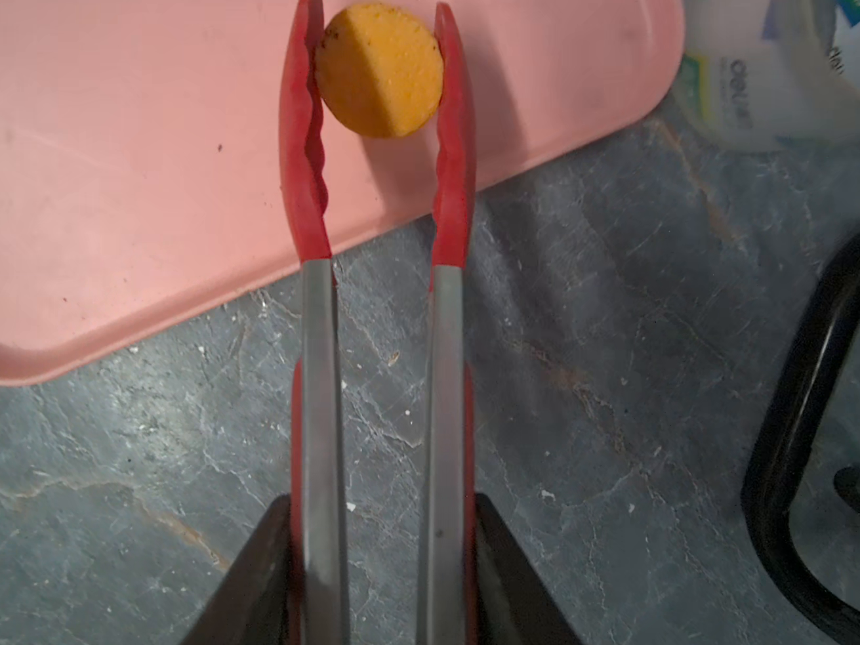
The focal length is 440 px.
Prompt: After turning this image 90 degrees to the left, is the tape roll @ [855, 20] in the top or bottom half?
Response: Top.

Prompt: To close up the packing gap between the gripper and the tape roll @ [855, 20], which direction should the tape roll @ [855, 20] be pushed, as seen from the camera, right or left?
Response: Left.

